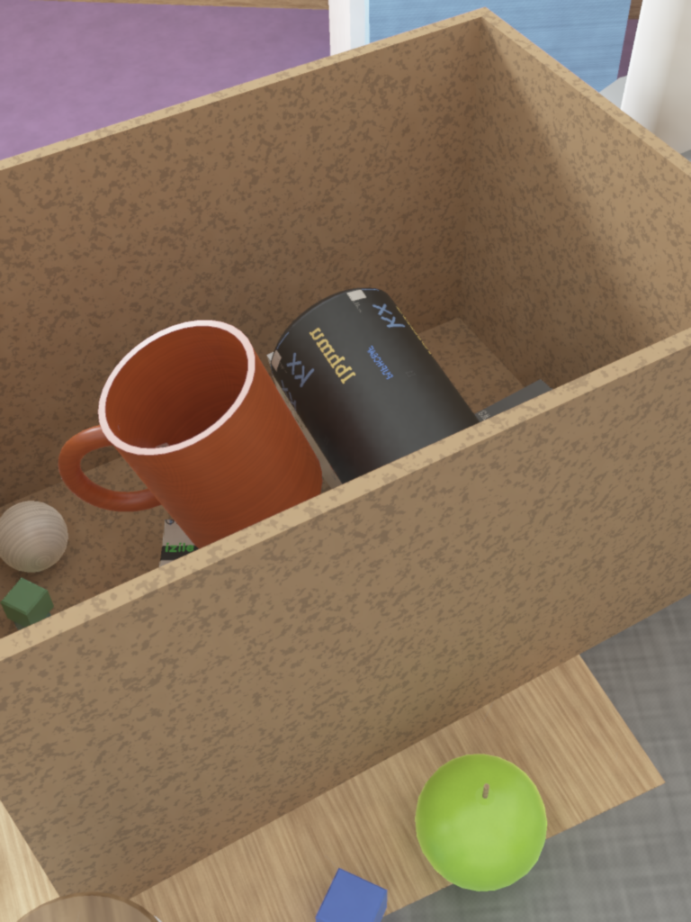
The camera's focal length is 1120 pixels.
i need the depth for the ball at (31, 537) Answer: 61.0 centimeters
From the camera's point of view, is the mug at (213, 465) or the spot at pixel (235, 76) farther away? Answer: the spot at pixel (235, 76)
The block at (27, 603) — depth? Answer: 59.9 centimeters
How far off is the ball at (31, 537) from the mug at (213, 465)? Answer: 18.4 centimeters
